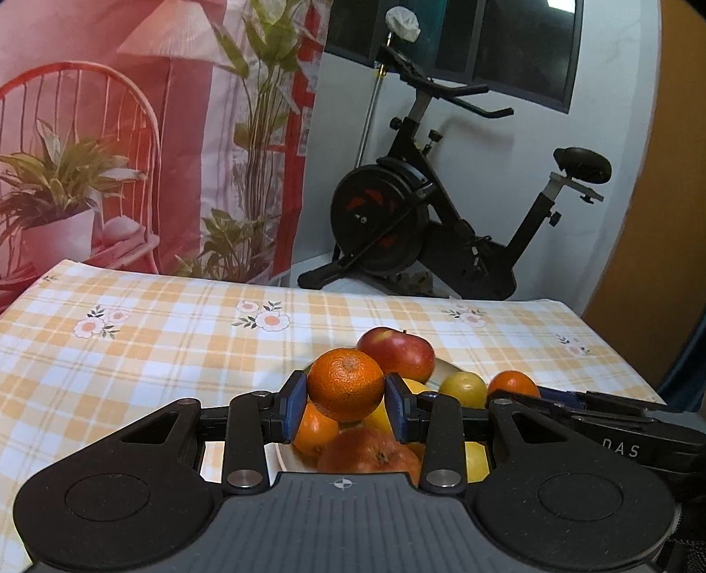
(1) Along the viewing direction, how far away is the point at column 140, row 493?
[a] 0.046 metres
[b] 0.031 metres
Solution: [a] 0.046 metres
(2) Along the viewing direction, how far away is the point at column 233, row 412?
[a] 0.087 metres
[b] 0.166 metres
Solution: [a] 0.087 metres
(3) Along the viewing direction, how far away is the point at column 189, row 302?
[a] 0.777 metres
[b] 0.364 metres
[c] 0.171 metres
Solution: [b] 0.364 metres
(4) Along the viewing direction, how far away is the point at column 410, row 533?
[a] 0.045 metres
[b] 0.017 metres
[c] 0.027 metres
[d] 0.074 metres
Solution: [a] 0.045 metres
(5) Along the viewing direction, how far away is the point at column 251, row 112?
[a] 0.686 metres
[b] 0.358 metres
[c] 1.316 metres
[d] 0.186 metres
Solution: [a] 0.686 metres
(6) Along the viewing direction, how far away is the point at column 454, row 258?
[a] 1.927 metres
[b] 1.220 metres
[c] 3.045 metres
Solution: [b] 1.220 metres
